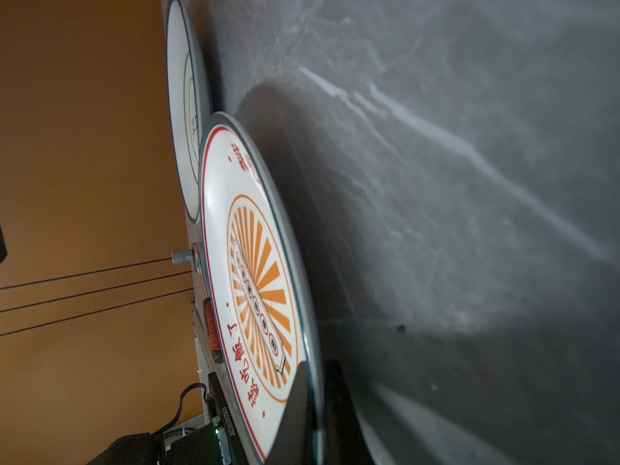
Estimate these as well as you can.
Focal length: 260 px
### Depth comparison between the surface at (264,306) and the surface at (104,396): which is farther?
Between the surface at (264,306) and the surface at (104,396), the one lying at greater depth is the surface at (104,396).

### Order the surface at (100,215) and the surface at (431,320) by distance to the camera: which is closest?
Of the surface at (431,320) and the surface at (100,215), the one nearer the lens is the surface at (431,320).

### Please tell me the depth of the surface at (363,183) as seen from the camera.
The surface at (363,183) lies at roughly 8 centimetres from the camera.

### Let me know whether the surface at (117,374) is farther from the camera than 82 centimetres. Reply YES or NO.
NO

